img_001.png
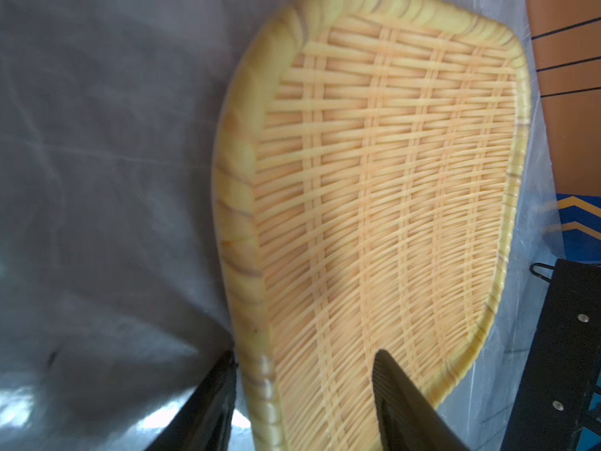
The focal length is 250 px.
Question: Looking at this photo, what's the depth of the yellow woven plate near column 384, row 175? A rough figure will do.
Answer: 108 millimeters

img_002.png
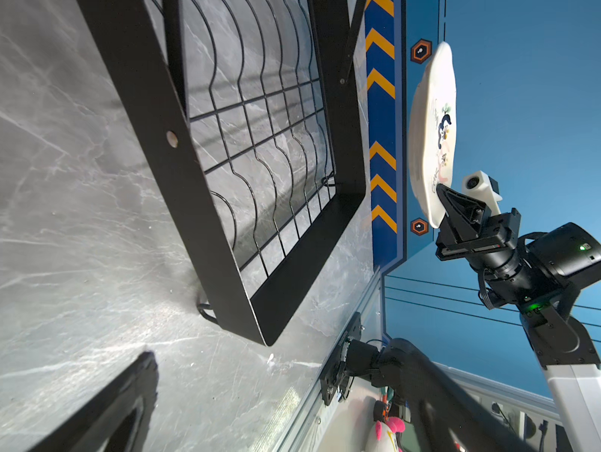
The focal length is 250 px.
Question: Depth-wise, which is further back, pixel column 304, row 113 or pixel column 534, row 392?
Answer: pixel column 534, row 392

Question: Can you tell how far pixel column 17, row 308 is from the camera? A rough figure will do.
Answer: 123 millimeters

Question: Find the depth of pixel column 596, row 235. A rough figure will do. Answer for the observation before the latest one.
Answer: 433 millimeters

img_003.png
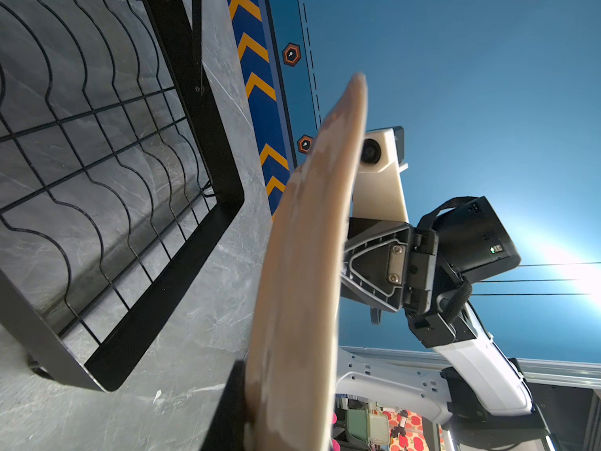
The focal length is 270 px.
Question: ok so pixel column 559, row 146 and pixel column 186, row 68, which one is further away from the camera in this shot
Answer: pixel column 559, row 146

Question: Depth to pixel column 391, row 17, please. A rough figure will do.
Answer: 574 millimeters

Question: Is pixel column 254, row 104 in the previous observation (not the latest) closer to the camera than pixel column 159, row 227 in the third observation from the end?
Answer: no

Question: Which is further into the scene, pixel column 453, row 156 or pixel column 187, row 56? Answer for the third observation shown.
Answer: pixel column 453, row 156

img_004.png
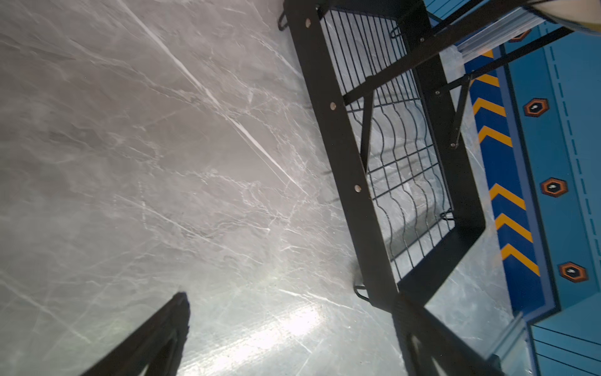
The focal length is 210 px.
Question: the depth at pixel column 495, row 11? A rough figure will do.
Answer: 129 millimeters

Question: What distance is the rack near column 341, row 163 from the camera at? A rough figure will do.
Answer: 259 millimeters

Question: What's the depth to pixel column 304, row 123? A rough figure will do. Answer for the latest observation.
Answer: 295 millimeters

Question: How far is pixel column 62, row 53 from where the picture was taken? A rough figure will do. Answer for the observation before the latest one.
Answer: 208 millimeters

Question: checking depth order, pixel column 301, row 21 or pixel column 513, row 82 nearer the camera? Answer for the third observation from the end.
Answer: pixel column 301, row 21

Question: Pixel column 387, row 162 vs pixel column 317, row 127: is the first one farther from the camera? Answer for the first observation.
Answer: yes

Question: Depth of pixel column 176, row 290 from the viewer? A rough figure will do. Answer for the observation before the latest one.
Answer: 247 millimeters

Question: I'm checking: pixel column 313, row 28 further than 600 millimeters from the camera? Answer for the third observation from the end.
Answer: no

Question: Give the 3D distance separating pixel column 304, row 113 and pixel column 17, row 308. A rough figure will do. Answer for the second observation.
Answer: 315 millimeters

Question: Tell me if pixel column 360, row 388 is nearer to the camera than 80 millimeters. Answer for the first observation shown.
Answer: no

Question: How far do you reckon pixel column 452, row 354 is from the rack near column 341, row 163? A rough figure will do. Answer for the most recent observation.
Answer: 209 millimeters

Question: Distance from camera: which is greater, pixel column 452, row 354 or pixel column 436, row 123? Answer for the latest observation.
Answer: pixel column 436, row 123

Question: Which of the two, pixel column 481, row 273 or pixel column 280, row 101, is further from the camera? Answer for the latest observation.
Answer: pixel column 481, row 273

